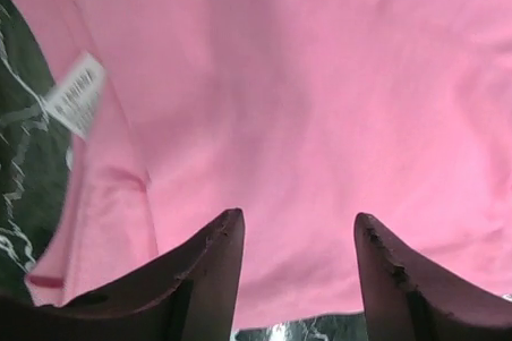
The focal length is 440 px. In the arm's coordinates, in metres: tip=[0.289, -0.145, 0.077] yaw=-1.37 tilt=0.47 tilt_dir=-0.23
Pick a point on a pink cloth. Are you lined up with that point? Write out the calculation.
Pink cloth: pixel (436, 62)
Going straight down, the gripper lands at: (271, 152)
Offset right in the image ≈ 0.074 m
Offset up in the image ≈ 0.040 m
Image right, in the arm's axes = (cos(yaw), sin(yaw)) = (cos(-1.37), sin(-1.37)) = (0.199, -0.980)
Image up, in the arm's axes = (-sin(yaw), cos(yaw)) = (0.980, 0.199)
Move = offset right × image right + offset up × image up = 0.074 × (0.199, -0.980) + 0.040 × (0.980, 0.199) = (0.054, -0.065) m
Target = tip + move = (0.289, -0.145) + (0.054, -0.065) = (0.343, -0.210) m
Distance to move = √(0.054² + (-0.065)²) = 0.085 m
Lined up (within 0.02 m)? 0.085 ≥ 0.02, so no
